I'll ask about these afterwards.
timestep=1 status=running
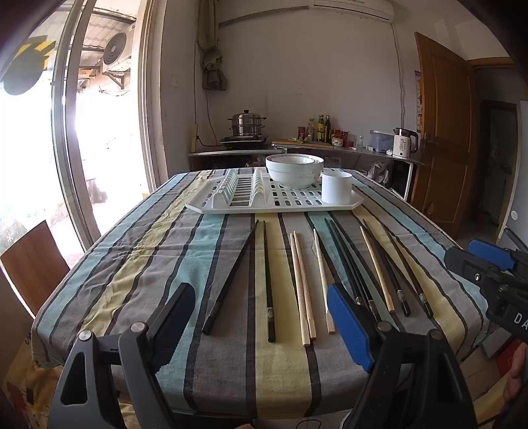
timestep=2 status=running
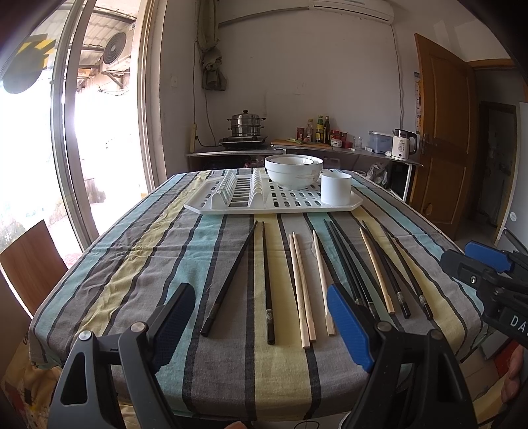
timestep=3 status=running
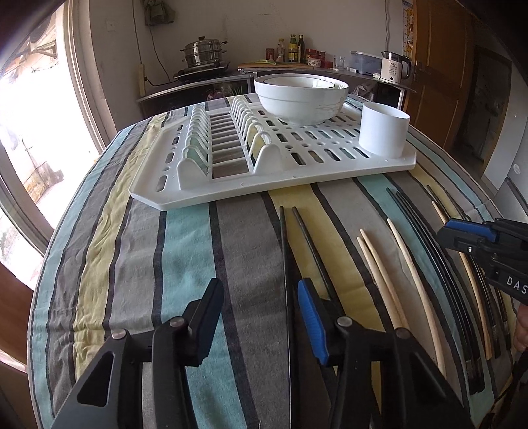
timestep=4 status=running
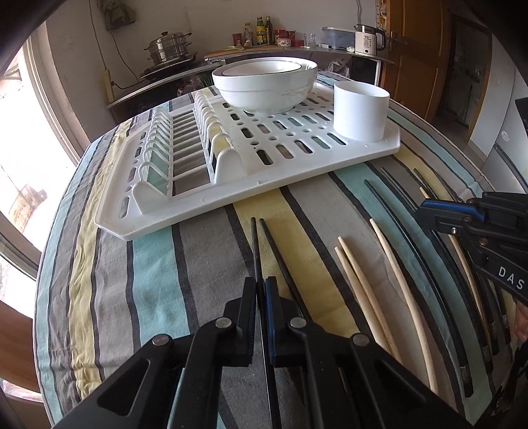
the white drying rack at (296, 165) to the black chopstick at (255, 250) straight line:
93 mm.
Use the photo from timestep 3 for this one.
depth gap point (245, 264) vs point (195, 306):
59 mm.
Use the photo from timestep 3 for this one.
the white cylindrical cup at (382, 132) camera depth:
197 mm.
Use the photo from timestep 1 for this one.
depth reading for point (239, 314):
193 mm.
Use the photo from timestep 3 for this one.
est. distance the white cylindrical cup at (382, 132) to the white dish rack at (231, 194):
199 mm.
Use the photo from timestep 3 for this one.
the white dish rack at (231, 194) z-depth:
183 mm.
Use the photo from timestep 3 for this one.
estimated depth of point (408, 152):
222 mm.
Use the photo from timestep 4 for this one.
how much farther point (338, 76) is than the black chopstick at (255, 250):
279 mm.
